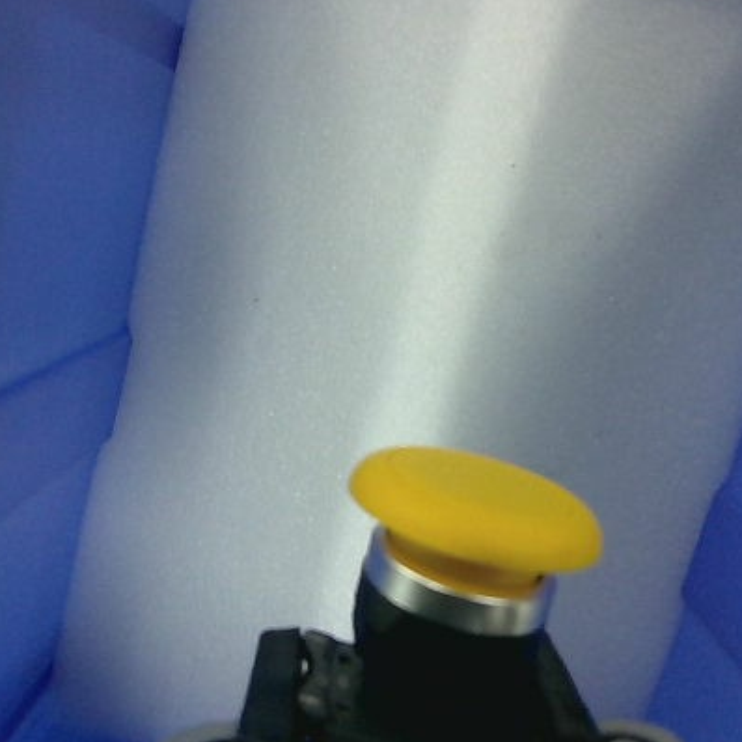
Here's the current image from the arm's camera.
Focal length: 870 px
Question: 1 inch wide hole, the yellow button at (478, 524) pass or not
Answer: Nope.

